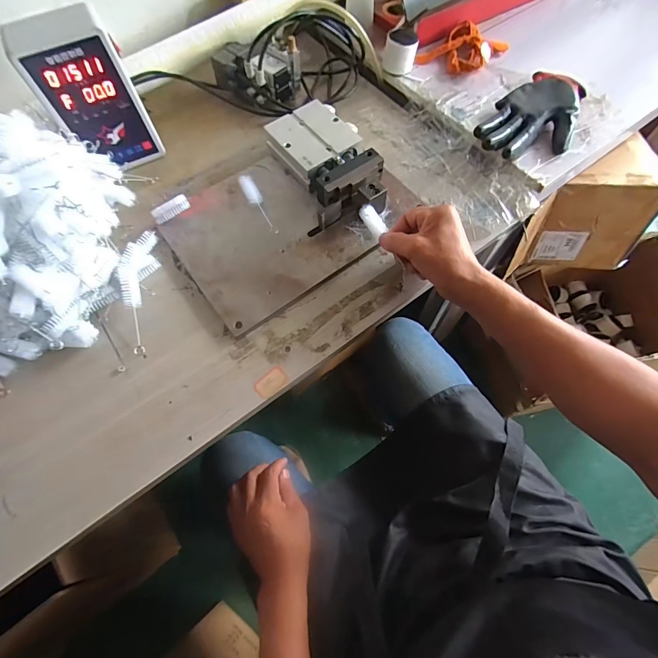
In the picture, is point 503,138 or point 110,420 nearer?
point 110,420

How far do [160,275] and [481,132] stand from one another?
0.490 m

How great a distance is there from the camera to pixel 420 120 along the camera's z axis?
0.598 meters

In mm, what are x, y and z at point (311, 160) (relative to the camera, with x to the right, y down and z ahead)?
(-23, -229, 504)

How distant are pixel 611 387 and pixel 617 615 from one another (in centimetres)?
18.1

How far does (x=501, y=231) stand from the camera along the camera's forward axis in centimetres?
50.6

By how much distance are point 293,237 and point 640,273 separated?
102.3cm

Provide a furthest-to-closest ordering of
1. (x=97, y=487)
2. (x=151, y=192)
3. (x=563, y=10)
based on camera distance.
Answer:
(x=563, y=10)
(x=151, y=192)
(x=97, y=487)

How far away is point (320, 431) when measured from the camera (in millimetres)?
1060

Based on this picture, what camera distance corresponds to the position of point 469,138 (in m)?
0.560

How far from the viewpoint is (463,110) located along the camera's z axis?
58.2 centimetres

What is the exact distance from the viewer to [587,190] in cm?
69.5

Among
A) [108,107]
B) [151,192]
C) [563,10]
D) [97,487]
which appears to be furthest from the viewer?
[563,10]

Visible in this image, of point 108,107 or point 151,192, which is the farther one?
point 151,192

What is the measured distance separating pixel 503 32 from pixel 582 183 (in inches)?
16.91

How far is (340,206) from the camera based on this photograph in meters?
0.496

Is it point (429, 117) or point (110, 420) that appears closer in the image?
point (110, 420)

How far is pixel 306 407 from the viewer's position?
1.084 m

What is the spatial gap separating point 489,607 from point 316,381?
81.6cm

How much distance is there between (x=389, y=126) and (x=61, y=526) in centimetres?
68.6

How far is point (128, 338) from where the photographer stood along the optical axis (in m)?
0.454

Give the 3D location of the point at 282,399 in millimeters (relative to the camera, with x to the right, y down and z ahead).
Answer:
(-136, 208, 1084)

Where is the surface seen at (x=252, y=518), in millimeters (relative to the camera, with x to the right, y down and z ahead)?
(-90, 223, 436)
